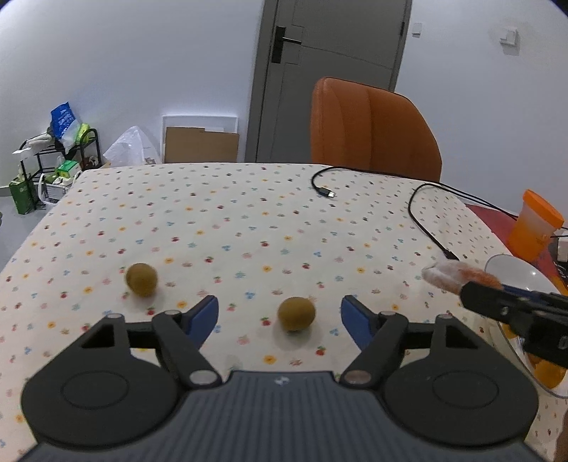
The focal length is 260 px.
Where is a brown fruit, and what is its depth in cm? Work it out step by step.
Pixel: (296, 311)
Opposite edges: (277, 313), (315, 313)
Span in the image = 315 - 277 = 38 px
Real span ~ 2.7 cm
Depth = focal length * real span / span in the image = 260 * 2.7 / 38 = 18.5 cm
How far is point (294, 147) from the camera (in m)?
1.586
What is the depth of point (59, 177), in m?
1.072
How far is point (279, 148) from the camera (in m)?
1.574
